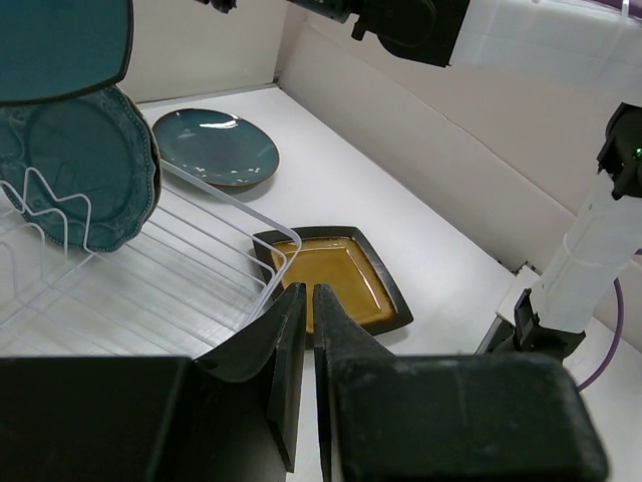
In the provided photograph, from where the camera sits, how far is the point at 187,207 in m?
0.58

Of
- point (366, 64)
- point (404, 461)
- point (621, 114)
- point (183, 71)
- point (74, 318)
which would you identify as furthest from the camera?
point (366, 64)

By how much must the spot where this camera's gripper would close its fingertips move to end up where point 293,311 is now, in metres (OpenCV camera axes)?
(-0.003, 0.002, -0.037)

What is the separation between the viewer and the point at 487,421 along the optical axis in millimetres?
31

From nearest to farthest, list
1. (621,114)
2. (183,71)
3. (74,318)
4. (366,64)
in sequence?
1. (621,114)
2. (74,318)
3. (183,71)
4. (366,64)

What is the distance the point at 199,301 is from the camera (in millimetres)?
484

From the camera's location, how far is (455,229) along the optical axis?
823 millimetres

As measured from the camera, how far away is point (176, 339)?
44.1cm

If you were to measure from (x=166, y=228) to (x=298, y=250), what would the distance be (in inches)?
7.34

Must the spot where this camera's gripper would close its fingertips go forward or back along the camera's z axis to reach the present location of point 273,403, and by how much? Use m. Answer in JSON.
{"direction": "back", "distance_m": 0.075}

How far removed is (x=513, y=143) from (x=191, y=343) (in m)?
0.66

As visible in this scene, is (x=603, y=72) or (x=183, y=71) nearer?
(x=603, y=72)

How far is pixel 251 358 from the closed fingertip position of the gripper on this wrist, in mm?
73

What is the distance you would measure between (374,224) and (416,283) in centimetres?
13.8

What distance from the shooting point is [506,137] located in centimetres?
74.1

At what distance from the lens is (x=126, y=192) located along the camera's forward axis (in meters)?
0.43

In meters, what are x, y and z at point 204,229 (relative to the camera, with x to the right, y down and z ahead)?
(-0.173, -0.025, 0.565)

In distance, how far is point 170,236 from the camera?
0.53 m

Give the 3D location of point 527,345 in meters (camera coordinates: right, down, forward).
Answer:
(0.262, 0.128, 0.503)

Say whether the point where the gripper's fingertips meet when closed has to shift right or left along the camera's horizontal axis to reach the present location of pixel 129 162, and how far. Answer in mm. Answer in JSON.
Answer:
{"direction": "left", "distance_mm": 201}

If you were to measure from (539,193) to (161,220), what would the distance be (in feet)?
2.20

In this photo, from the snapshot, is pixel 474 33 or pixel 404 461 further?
pixel 474 33

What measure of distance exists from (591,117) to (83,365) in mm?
806

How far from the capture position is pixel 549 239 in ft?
2.51

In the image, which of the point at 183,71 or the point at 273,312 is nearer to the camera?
the point at 273,312

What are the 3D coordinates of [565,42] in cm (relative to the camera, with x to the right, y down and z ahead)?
(17.8, -15.0, 28.6)

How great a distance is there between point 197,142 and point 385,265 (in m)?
0.38
